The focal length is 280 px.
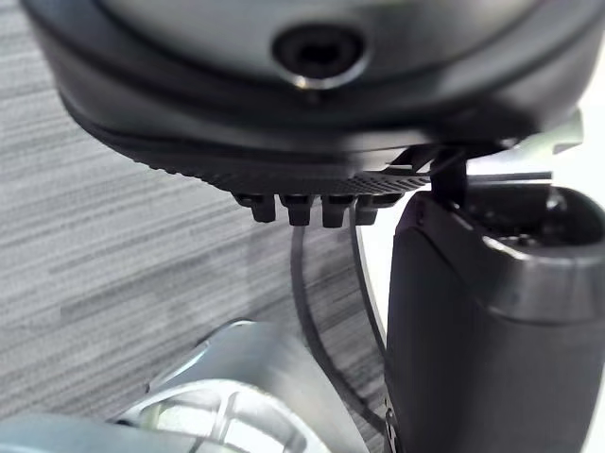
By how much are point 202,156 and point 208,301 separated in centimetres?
52.8

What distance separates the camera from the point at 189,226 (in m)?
0.54

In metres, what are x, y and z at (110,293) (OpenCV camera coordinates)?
(-0.368, 0.093, 0.506)

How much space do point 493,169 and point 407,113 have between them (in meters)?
0.02

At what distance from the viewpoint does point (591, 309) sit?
3.9 centimetres

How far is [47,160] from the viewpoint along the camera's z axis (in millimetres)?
500

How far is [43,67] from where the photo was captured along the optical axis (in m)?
0.51

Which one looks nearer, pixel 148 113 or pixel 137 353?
pixel 148 113

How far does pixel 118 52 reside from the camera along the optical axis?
4.2 centimetres

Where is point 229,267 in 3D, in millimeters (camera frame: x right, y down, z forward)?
(-167, 50, 549)

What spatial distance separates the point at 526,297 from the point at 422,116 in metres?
0.03

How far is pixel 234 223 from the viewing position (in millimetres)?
558

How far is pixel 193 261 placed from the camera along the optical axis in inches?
21.17

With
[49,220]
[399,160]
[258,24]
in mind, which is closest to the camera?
[258,24]

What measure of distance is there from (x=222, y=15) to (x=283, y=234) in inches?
21.09

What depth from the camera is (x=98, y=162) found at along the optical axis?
0.52m

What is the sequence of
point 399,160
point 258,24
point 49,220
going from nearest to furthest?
point 258,24 < point 399,160 < point 49,220

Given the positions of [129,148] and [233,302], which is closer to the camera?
[129,148]

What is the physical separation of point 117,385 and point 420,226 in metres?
0.61

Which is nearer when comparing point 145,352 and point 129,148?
point 129,148

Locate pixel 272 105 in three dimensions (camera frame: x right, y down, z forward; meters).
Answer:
(-0.007, -0.023, 0.048)

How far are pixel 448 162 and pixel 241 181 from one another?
51 mm

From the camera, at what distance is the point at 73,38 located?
4.1 cm
